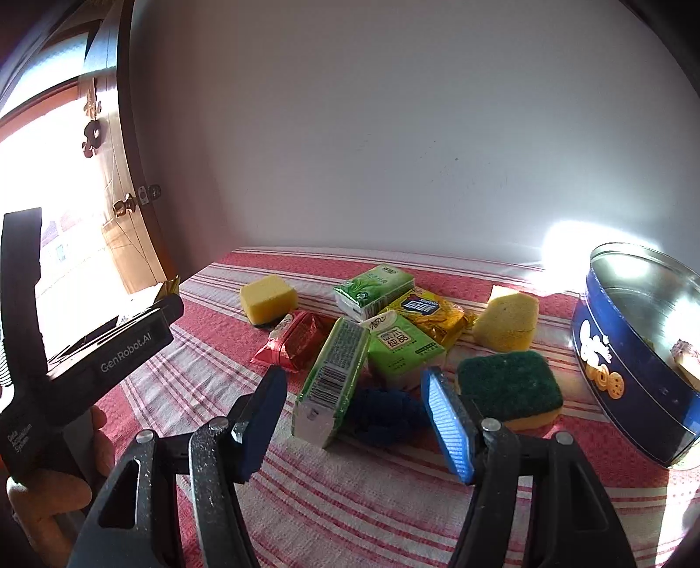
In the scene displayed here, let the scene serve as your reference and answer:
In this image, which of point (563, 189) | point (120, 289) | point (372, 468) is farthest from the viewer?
point (120, 289)

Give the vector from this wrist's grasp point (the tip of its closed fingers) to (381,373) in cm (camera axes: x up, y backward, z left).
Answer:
(-1.4, -5.1, -1.9)

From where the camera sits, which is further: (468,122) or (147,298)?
(468,122)

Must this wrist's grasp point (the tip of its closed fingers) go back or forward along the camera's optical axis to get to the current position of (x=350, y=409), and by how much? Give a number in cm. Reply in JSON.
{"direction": "forward", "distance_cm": 3.1}

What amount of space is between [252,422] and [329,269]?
327mm

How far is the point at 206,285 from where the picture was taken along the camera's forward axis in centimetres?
43.4

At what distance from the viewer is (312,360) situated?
0.232 meters

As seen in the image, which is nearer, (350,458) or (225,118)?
(350,458)

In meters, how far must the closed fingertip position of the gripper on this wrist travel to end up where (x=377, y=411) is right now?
0.043

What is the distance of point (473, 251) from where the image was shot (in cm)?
36.1

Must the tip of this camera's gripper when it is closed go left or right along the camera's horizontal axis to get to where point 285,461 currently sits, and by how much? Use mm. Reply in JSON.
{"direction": "left", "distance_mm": 45}

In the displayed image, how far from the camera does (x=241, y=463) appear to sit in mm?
63

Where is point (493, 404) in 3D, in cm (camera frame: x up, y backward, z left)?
(-6.2, -13.5, -8.4)

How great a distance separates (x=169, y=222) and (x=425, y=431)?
0.986 meters

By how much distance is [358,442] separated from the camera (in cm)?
16.1

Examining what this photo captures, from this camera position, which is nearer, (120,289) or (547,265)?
(547,265)

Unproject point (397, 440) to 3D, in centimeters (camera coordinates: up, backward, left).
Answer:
(-9.2, -15.8, -3.0)

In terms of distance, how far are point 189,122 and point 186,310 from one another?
1.638ft

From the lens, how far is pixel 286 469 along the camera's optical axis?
0.149 metres

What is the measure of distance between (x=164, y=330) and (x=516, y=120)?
395mm

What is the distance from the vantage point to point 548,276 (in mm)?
285

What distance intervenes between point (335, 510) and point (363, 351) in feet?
0.337

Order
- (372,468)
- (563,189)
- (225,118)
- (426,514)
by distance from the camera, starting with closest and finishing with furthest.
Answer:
(426,514) < (372,468) < (563,189) < (225,118)

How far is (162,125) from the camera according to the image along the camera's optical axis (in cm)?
52.5

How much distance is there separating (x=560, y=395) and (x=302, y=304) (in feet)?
0.921

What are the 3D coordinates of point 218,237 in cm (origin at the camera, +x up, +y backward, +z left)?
(16.8, -66.1, 36.4)

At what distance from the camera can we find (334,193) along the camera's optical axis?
1.388ft
